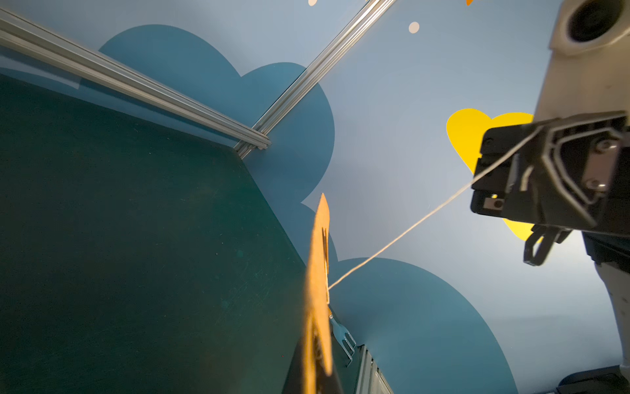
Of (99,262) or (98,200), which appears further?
(98,200)

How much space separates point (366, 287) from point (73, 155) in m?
0.66

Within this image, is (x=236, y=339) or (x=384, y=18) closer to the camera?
(x=236, y=339)

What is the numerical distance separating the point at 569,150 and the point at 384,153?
19.09 inches

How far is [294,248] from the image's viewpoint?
2.132 feet

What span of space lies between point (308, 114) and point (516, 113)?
1.668ft

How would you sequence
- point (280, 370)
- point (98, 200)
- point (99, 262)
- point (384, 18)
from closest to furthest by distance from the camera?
point (99, 262)
point (98, 200)
point (280, 370)
point (384, 18)

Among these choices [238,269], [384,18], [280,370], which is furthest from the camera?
[384,18]

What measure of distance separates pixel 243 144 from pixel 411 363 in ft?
2.57

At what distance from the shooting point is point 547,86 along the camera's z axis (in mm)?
164

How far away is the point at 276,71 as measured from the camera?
0.56 m

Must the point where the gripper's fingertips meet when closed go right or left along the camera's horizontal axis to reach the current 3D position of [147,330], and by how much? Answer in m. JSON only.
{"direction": "left", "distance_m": 0.190}

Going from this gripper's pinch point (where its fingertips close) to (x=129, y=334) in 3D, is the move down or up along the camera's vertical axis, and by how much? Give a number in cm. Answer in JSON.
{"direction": "down", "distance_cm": 7.2}

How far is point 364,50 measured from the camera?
0.60m

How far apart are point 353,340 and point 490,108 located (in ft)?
2.12

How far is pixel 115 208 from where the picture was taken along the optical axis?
30.0cm

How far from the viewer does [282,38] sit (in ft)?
1.61

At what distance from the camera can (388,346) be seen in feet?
2.10

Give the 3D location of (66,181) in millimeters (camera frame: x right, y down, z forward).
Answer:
(-300, -39, 270)

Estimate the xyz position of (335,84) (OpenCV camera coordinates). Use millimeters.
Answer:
(71, -345, 627)

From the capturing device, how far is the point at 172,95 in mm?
420

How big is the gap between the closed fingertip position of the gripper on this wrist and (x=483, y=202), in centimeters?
19.3

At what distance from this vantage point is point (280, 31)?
0.47 metres

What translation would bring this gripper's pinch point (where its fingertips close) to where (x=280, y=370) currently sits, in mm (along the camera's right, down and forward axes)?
(-53, 200, 283)

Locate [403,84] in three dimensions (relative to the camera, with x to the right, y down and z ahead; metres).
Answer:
(0.242, -0.318, 0.575)

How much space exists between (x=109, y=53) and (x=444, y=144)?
2.263ft
